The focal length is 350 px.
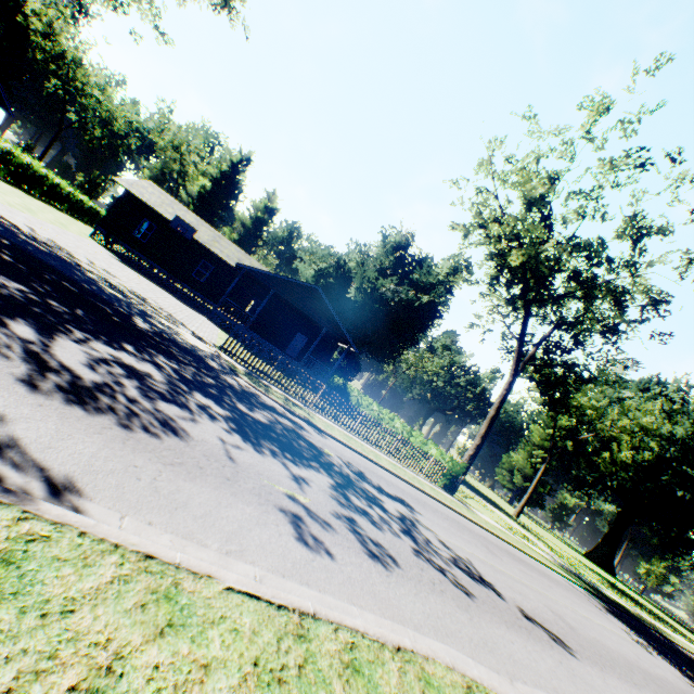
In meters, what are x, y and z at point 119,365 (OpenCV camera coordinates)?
(-3.98, 0.33, 6.08)

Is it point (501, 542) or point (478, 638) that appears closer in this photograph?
point (478, 638)

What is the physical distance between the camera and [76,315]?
7.12 meters

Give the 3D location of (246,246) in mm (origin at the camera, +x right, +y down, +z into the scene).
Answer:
(-18735, -18735, 64812)

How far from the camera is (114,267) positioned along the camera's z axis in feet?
60.8

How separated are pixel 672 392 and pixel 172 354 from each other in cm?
7839

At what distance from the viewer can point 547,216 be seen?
67.1ft

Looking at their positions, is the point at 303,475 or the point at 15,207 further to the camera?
the point at 15,207

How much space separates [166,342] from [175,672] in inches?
361

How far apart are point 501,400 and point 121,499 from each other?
22776 millimetres

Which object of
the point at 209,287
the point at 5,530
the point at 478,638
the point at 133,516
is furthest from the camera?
the point at 209,287

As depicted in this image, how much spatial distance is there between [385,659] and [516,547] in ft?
55.7

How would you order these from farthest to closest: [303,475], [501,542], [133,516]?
1. [501,542]
2. [303,475]
3. [133,516]

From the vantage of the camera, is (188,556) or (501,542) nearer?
(188,556)

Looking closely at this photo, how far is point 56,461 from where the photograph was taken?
3.11 metres

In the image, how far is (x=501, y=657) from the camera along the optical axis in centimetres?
501

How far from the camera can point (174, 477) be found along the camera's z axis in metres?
4.02

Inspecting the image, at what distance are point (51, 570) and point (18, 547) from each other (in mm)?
246

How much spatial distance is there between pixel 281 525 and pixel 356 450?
883 centimetres

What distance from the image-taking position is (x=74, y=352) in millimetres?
5391

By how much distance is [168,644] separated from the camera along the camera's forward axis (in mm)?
2125

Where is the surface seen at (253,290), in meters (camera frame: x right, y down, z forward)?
(-8.13, -4.93, 30.06)

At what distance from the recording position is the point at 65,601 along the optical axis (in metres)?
1.98
